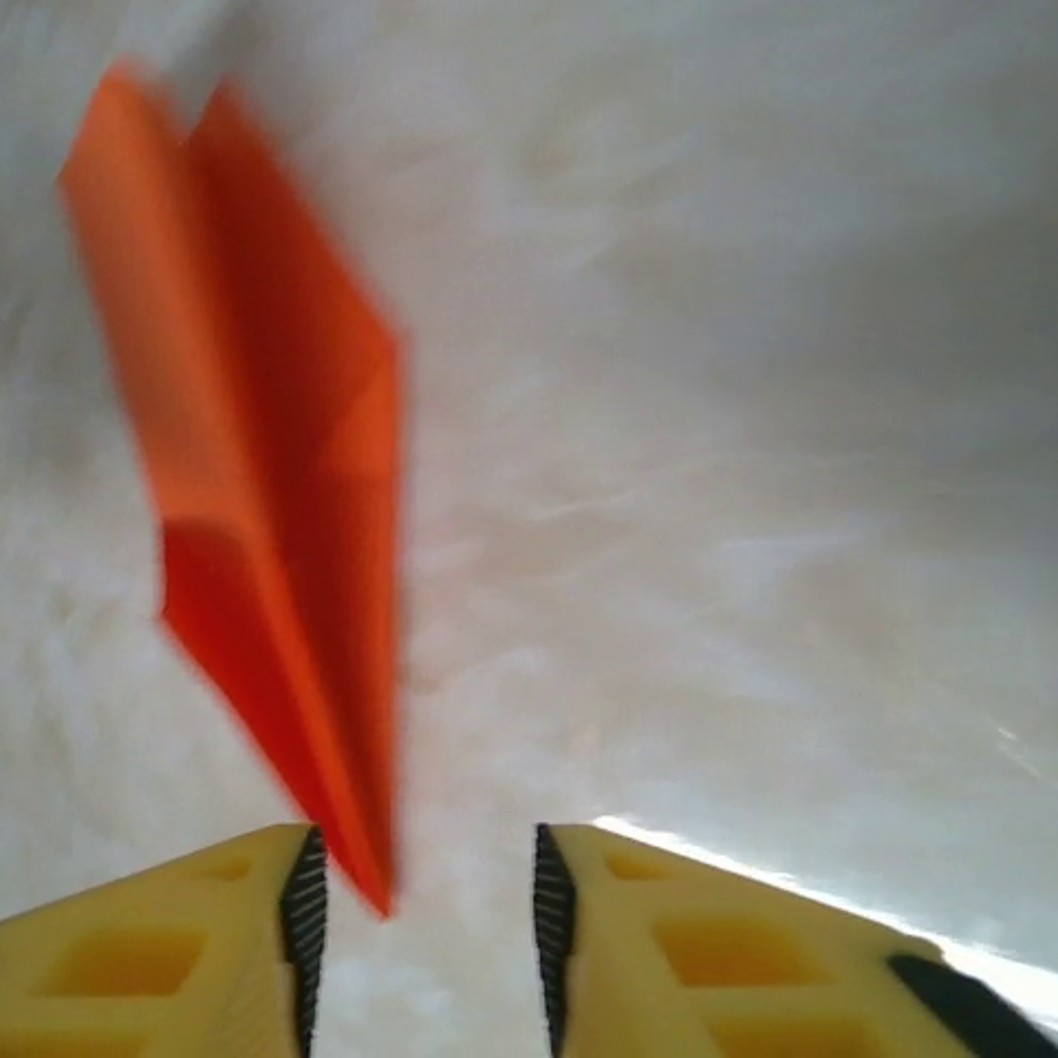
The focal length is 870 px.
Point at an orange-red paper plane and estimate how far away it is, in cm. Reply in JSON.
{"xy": [265, 594], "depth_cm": 19.7}
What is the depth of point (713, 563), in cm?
14.9
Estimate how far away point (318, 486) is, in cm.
20.1
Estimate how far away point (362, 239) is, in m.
0.191
